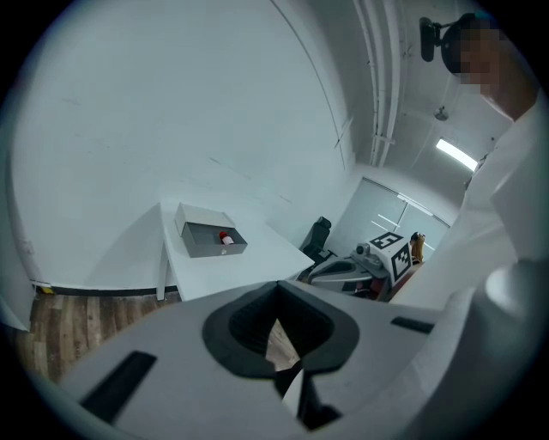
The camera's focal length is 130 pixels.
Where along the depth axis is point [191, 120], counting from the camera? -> ~39.4 centimetres
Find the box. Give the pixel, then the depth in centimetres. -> [211, 250], 36.2 centimetres
